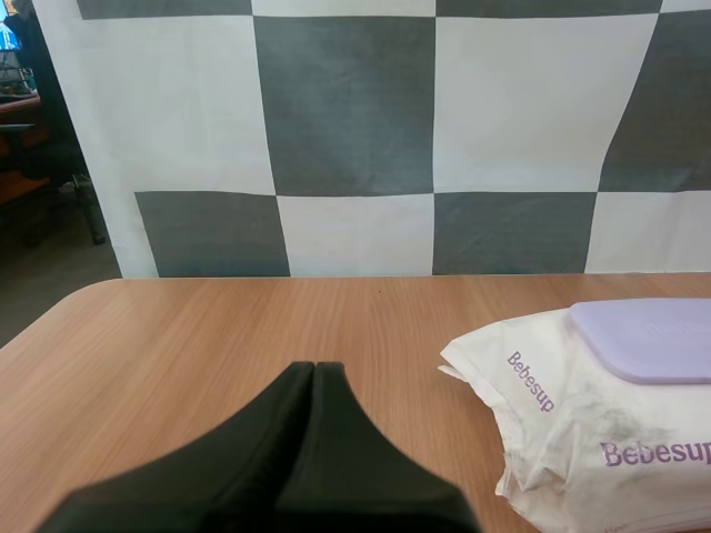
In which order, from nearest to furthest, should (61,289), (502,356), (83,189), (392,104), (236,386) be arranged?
(502,356)
(236,386)
(392,104)
(61,289)
(83,189)

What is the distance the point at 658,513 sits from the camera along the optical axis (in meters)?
0.198

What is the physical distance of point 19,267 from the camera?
79.18 inches

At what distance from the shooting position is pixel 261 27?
0.363 meters

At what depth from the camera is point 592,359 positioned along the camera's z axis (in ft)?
0.732

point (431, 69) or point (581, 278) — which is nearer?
point (431, 69)

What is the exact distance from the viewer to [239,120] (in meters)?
0.400

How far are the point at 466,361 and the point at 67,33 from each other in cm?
44.0

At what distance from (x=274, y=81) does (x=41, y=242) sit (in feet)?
8.102

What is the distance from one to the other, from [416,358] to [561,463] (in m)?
0.157

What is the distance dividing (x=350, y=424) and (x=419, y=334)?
0.957 ft

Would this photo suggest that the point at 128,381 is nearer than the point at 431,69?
Yes

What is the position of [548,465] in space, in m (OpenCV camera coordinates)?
(0.087, 0.094, 0.201)

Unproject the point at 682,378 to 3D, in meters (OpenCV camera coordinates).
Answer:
(0.152, 0.054, 0.204)

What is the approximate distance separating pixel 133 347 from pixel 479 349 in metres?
0.294

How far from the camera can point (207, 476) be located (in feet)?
0.200

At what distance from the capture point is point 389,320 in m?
0.391

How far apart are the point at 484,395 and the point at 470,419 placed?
0.132 ft

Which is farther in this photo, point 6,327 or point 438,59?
point 6,327

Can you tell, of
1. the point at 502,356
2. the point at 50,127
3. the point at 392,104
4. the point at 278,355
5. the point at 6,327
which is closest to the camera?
the point at 502,356

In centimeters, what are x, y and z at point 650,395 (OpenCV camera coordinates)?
(13.6, 6.2, 20.2)

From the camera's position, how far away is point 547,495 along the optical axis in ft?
0.658

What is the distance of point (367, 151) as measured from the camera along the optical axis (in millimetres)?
405
